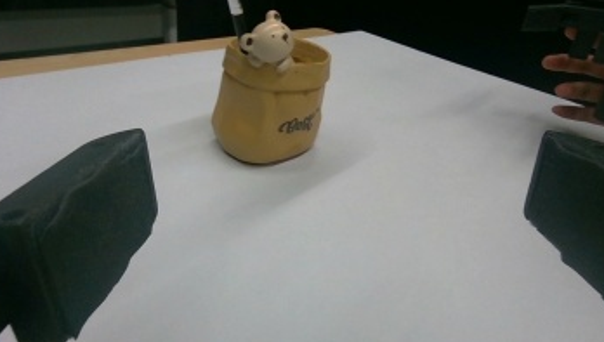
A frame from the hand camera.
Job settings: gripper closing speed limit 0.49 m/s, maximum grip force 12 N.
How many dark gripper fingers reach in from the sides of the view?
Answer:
Two dark gripper fingers reach in, one from each side.
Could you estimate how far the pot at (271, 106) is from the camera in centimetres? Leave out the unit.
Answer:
25.6
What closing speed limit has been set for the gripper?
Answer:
The gripper's closing speed limit is set to 0.49 m/s.
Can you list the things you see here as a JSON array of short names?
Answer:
["yellow sack-shaped holder", "small animal figure", "pen-like stick", "white tabletop", "dark gripper fingers", "human hand"]
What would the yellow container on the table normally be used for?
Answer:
It is normally used for holding pens and similar small items.
